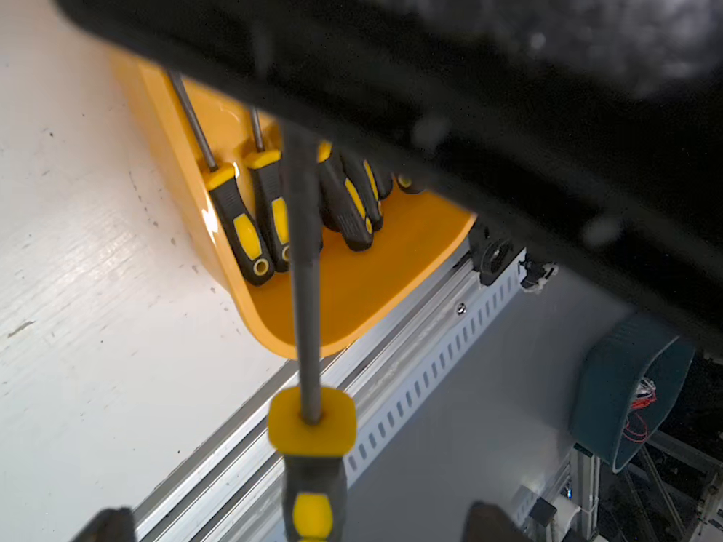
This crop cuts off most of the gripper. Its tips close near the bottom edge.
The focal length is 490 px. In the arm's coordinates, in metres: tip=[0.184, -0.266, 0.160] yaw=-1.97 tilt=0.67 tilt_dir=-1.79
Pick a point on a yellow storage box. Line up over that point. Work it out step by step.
Yellow storage box: at (369, 282)
Going straight down, the gripper lands at: (84, 275)
Offset right in the picture ≈ 0.118 m
Offset up in the picture ≈ -0.017 m
Picture right, in the arm's axes = (cos(yaw), sin(yaw)) = (cos(-1.97), sin(-1.97)) = (-0.389, -0.921)
Picture up, in the arm's axes = (-sin(yaw), cos(yaw)) = (0.921, -0.389)
Move = offset right × picture right + offset up × picture up = 0.118 × (-0.389, -0.921) + (-0.017) × (0.921, -0.389) = (-0.062, -0.102) m
Goal = tip + move = (0.184, -0.266) + (-0.062, -0.102) = (0.122, -0.368) m
Distance to move = √((-0.062)² + (-0.102)²) = 0.119 m
Lined up before moving (within 0.02 m)? 0.119 ≥ 0.02, so no
